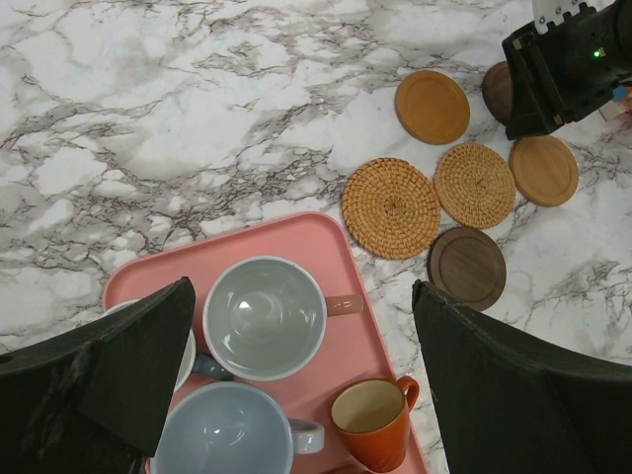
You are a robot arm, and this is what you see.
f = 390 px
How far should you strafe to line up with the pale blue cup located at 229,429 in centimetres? Left by 6.1 cm.
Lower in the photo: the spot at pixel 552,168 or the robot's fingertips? The robot's fingertips.
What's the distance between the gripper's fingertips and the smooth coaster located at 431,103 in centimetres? Approximately 36.1 cm.
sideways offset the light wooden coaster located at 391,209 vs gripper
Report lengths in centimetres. Right by 8.1 cm.
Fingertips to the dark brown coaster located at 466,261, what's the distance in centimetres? Approximately 30.0 cm.
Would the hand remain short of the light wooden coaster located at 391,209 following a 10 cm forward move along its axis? Yes.
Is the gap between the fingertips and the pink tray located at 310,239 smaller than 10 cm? No.
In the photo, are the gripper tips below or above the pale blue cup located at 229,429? Above.
